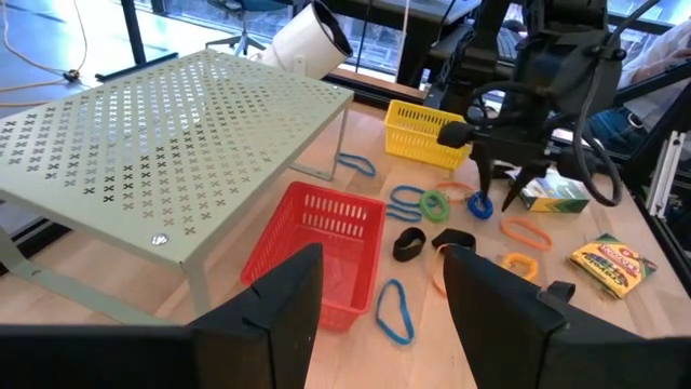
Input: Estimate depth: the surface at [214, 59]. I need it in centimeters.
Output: 43.9 centimeters
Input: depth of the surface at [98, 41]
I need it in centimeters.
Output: 295.8 centimeters
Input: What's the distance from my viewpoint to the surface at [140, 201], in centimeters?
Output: 22.9 centimeters
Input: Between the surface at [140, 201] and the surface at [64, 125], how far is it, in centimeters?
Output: 12.1 centimeters
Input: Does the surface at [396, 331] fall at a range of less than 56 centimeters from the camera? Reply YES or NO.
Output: YES
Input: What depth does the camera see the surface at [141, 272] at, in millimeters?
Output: 351 millimeters
